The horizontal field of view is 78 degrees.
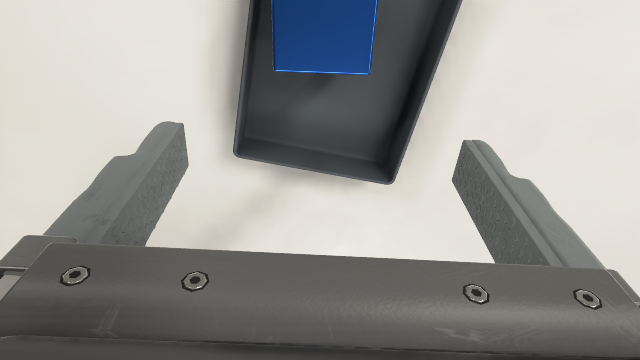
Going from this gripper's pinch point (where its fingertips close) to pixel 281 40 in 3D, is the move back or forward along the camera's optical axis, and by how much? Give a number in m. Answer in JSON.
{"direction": "forward", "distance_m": 0.069}

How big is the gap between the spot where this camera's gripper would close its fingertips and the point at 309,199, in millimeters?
210

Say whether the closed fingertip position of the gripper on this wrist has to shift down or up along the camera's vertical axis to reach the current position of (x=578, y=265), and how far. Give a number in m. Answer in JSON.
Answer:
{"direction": "down", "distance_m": 0.032}

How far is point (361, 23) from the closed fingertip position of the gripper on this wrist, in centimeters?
10.4

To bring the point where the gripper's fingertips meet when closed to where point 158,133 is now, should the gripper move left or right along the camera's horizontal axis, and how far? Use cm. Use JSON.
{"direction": "left", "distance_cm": 6.0}

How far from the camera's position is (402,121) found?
31.8cm

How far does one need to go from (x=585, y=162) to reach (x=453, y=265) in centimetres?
34.6

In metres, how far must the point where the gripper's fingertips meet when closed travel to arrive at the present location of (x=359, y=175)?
0.16

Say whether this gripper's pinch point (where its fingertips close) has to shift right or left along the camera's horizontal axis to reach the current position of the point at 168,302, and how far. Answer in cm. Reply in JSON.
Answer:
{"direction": "left", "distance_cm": 2.7}

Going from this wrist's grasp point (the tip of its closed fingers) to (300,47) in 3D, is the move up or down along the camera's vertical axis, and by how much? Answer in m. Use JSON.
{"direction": "up", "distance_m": 0.067}

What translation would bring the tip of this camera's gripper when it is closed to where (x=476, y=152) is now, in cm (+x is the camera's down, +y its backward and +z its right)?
(0.1, 1.3, 5.8)

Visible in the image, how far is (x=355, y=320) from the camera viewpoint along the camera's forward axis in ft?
0.21

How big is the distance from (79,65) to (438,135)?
0.29 meters

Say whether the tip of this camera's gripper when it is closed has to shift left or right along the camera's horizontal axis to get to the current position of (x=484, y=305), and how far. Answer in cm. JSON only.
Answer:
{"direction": "right", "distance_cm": 2.8}

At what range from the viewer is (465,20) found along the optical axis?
0.29 m

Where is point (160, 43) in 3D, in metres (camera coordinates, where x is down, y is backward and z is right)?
(-0.101, -0.295, -0.118)

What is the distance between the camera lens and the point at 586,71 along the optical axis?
0.31m

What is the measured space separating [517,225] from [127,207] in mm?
111

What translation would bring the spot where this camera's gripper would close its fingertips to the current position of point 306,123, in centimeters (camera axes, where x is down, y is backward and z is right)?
(-3.5, -16.3, -1.2)

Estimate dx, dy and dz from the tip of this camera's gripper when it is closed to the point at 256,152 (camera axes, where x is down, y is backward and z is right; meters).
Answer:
(-0.010, -0.151, -0.052)
